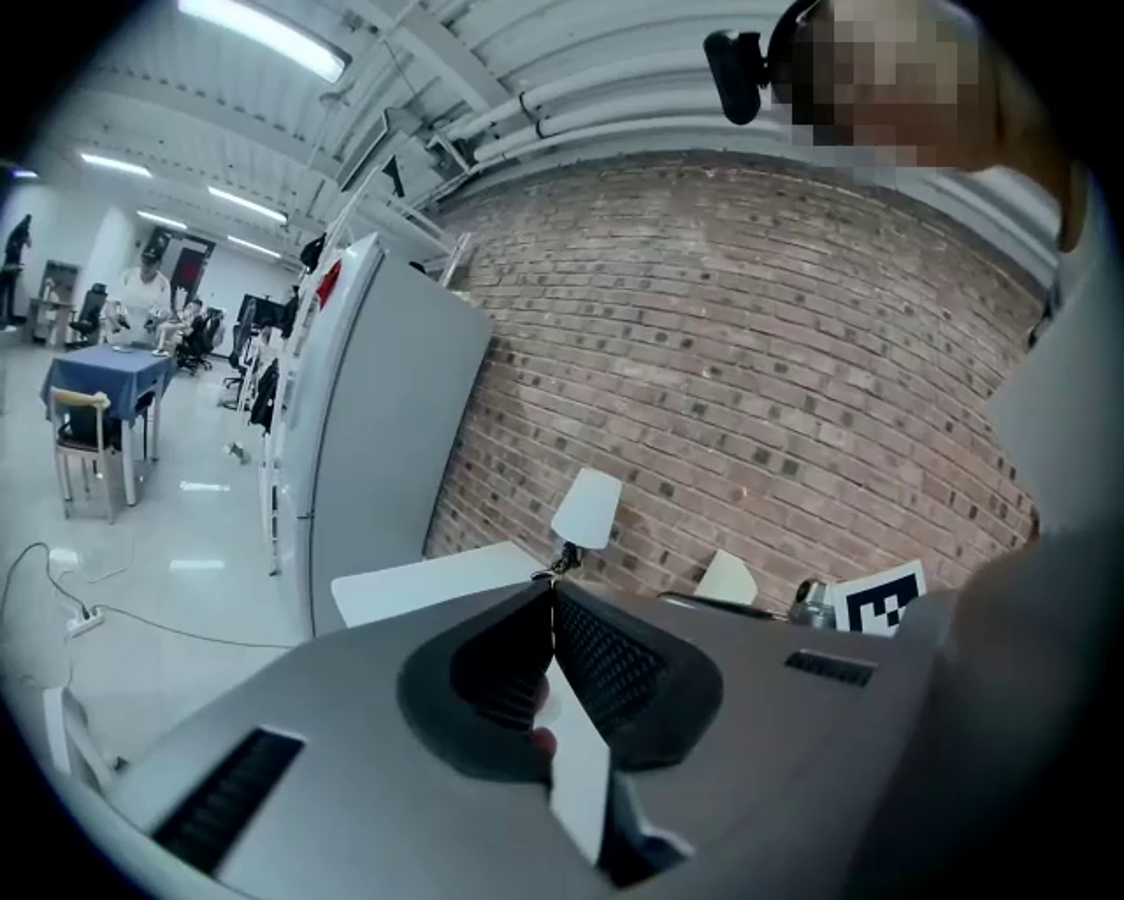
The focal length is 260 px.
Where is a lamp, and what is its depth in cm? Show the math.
Location: (583, 521)
Edges: (552, 520), (609, 537)
Apparent size = sqrt((609 - 552)^2 + (537 - 520)^2) = 59 px
True size ≈ 15.6 cm
Depth = focal length * true size / apparent size = 260 * 15.6 / 59 = 68.7 cm
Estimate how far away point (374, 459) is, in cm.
78.8
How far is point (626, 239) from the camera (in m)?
0.83
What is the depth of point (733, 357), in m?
0.64
